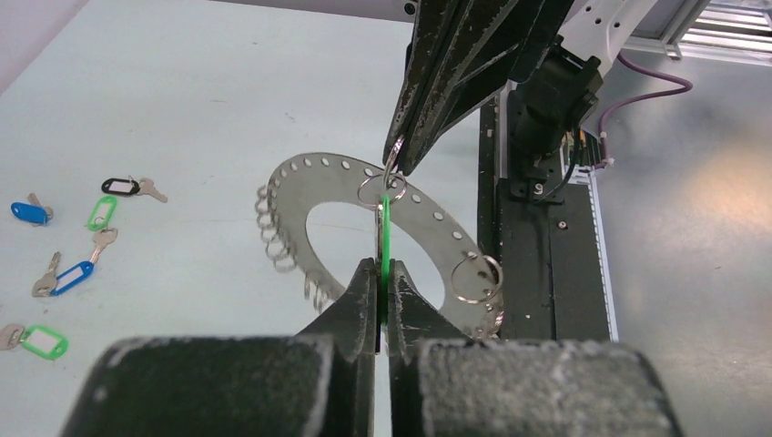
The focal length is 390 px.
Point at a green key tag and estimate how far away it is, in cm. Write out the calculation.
Location: (44, 341)
Edges: (24, 331), (64, 353)
Span in pixels = √((64 − 24)² + (353 − 331)²) = 46 px
True span ≈ 4.8 cm
Distance from the camera = focal length × true span ÷ span in pixels = 390 × 4.8 ÷ 46 = 40.7 cm
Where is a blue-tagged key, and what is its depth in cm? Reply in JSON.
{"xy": [73, 277], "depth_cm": 42.9}
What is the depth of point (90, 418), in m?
0.031
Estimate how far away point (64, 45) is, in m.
0.627
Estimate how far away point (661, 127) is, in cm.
58.2
